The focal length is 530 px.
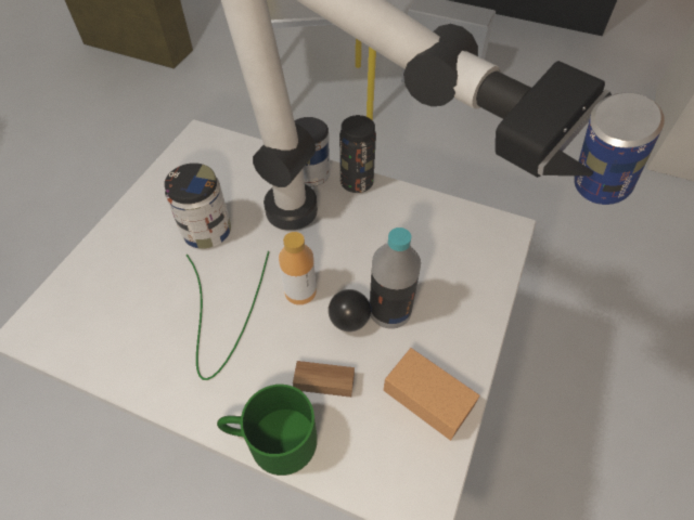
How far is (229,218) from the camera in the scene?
0.917 m

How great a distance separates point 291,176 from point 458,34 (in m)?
0.314

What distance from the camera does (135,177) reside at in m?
1.978

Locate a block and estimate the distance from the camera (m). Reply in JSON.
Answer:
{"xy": [323, 378], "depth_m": 0.736}

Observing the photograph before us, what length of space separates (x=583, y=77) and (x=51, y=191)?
1910mm

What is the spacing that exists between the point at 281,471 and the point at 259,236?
406 mm

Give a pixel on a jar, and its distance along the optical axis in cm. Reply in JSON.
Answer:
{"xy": [197, 205], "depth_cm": 81.8}

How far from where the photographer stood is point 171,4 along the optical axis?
7.333 feet

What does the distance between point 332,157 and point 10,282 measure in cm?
118.2

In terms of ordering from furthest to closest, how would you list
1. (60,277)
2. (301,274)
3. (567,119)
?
(60,277), (301,274), (567,119)

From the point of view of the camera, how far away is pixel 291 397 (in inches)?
27.27

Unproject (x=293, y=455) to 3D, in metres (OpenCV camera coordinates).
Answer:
(-0.064, 0.234, 0.630)

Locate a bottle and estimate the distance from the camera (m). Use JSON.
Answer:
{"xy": [394, 280], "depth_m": 0.708}

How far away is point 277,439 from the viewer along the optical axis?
709 millimetres

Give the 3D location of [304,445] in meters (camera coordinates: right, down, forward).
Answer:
(-0.051, 0.223, 0.632)

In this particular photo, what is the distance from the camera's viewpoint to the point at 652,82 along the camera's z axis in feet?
7.638

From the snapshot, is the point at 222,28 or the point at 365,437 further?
the point at 222,28

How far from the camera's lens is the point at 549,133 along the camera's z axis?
1.856 ft

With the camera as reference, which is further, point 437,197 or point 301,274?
point 437,197

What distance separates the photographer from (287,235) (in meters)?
0.750
